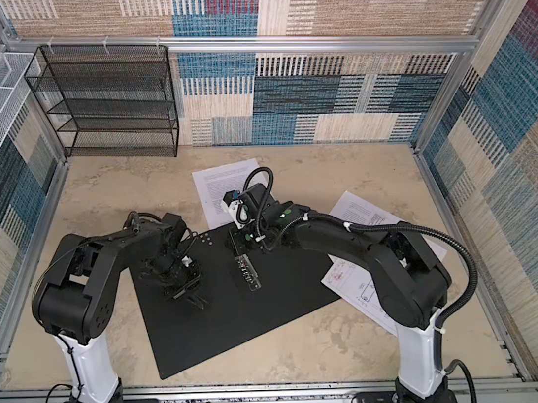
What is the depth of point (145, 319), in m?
0.878
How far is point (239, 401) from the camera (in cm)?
78.4
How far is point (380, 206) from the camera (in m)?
1.081
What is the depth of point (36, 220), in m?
1.114
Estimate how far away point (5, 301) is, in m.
0.950
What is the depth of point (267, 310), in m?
0.889
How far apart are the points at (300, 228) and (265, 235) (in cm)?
9.4
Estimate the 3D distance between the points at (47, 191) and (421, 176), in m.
1.176
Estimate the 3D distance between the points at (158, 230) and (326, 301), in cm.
46.7
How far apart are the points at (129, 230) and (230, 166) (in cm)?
58.6
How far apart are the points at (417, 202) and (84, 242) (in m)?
0.943
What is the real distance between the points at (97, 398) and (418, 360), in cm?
52.5
